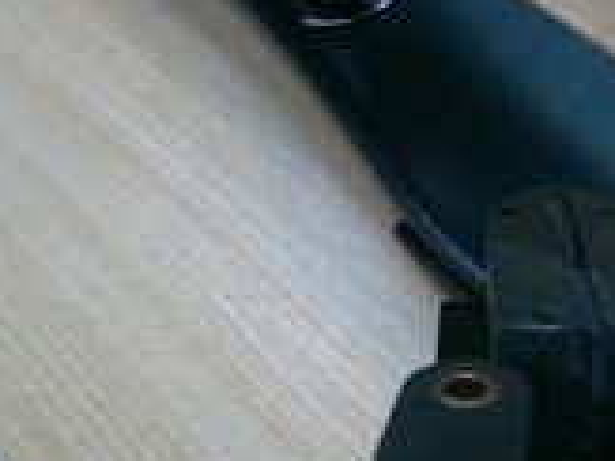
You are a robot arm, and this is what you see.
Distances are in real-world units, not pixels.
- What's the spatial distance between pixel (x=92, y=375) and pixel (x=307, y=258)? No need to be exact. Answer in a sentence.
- It's about 4 centimetres.
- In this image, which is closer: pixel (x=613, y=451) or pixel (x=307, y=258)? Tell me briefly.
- Should be pixel (x=613, y=451).
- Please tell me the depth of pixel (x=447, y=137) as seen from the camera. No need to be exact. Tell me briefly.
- Maybe 15 centimetres.
